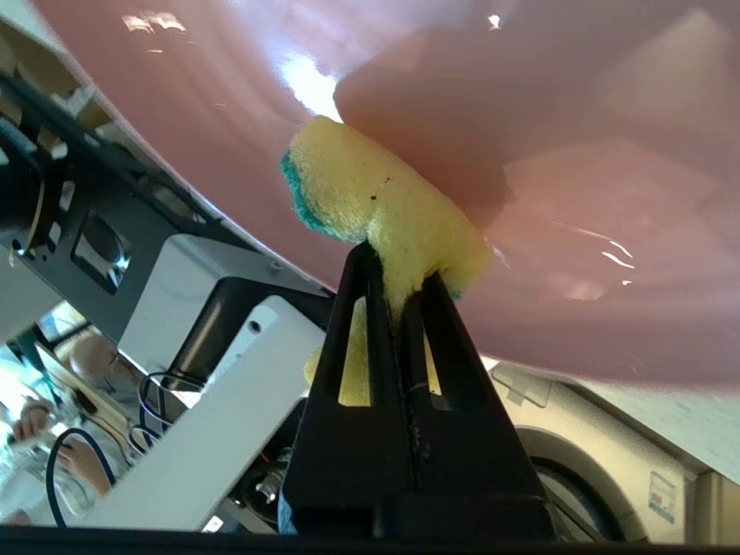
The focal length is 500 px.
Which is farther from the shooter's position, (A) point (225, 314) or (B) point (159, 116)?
(A) point (225, 314)

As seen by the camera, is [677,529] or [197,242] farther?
[677,529]

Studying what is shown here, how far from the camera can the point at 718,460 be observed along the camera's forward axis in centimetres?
22.5

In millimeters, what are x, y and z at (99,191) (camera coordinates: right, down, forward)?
(-210, -67, 375)

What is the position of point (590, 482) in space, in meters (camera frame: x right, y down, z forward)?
(0.494, 0.461, 1.136)

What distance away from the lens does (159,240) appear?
36.9 cm

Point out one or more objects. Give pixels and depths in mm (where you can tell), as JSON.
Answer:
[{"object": "wet plate", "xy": [618, 193]}, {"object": "sponge", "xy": [378, 208], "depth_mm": 124}]

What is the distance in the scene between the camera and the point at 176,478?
0.23 metres

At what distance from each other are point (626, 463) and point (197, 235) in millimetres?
1224

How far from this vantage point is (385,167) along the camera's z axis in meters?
0.13

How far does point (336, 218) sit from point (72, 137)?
334mm

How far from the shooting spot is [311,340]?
35.1 cm

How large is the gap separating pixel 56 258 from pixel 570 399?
1229 mm

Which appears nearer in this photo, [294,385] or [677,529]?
[294,385]

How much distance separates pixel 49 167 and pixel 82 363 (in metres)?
1.27

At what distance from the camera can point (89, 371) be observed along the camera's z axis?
140.8 cm

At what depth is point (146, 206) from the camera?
0.36 m

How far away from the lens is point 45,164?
36.6 centimetres
